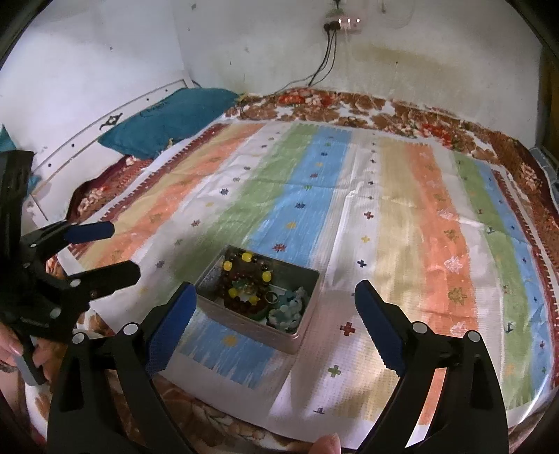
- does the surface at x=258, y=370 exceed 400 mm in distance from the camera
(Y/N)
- N
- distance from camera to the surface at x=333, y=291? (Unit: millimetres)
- approx. 296 mm
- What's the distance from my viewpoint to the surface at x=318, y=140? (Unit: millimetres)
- approx. 639 mm
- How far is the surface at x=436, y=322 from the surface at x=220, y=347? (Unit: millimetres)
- approx. 309 mm
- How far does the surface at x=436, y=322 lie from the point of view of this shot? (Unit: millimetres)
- approx. 231 mm
